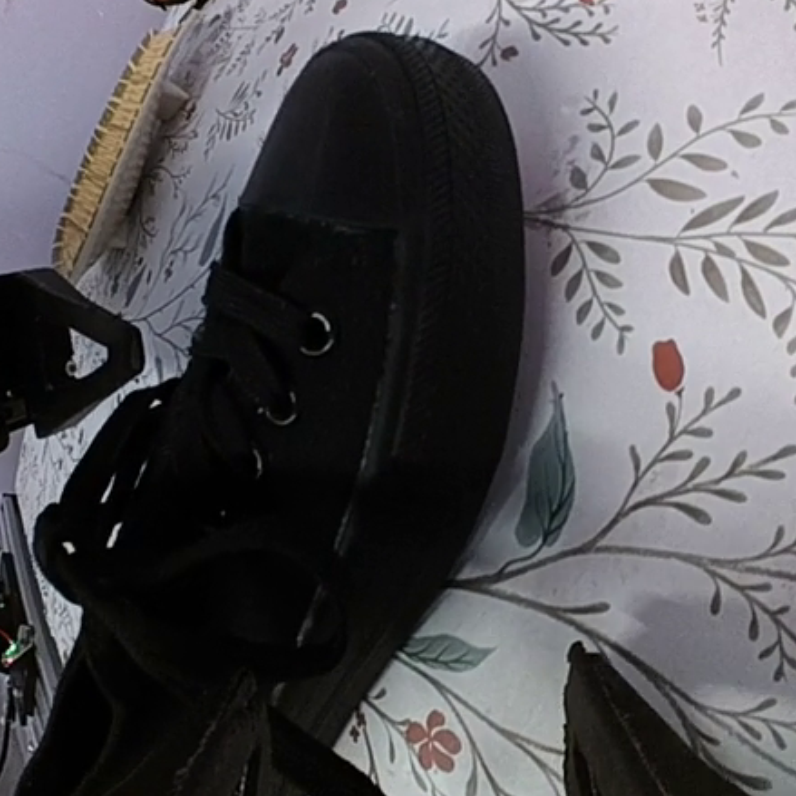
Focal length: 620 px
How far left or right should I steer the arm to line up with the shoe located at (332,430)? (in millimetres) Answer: Left 15 mm
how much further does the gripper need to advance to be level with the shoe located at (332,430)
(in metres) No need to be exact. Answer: ~0.04 m
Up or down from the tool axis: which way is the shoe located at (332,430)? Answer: Up
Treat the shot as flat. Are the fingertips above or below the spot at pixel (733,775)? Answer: Above
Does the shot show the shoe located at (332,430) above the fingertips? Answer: Yes
